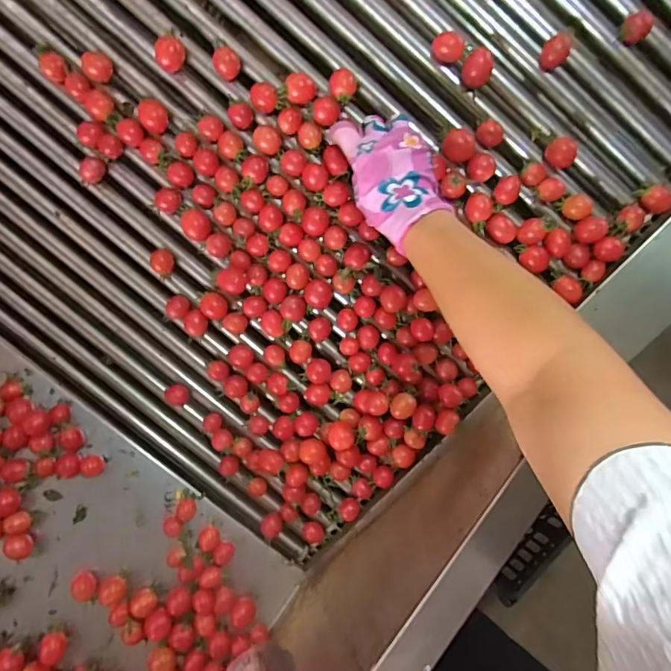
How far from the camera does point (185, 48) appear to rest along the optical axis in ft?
1.636

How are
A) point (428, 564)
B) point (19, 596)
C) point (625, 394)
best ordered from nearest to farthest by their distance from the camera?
1. point (625, 394)
2. point (428, 564)
3. point (19, 596)

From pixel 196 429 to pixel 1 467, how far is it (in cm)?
21.9

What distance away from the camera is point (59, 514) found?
0.567 metres

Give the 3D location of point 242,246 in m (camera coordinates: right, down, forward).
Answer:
(-0.109, -0.104, 0.545)

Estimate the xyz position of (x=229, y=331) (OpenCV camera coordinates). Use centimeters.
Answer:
(-12.9, -0.5, 56.7)

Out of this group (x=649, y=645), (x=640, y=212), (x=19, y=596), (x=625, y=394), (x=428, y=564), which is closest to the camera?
(x=649, y=645)

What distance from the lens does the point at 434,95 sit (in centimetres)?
50.4

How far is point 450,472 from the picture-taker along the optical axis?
0.502 meters

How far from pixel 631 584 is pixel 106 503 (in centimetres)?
57.4

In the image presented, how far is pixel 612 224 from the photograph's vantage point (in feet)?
1.673

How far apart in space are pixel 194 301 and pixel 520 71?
448 millimetres

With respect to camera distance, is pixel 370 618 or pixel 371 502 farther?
pixel 371 502

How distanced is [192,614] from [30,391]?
34.1cm

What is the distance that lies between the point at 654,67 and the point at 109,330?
0.687 m

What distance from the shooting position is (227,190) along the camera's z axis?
0.529 meters

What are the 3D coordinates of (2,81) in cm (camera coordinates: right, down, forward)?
(-38.3, -29.2, 53.5)

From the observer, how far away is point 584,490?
22.9cm

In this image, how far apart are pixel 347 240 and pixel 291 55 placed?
20.8cm

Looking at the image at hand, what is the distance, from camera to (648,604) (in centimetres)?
18.4

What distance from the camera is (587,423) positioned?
0.245 meters

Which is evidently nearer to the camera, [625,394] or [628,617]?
[628,617]

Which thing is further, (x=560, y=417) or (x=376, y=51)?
(x=376, y=51)
